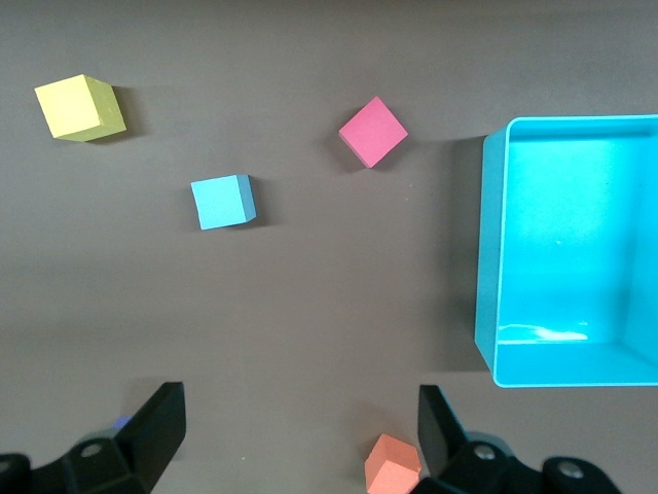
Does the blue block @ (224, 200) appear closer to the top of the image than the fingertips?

yes

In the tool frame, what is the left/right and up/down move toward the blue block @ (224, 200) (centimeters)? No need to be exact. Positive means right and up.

[-11, 8]

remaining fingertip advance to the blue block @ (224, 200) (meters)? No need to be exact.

0.33

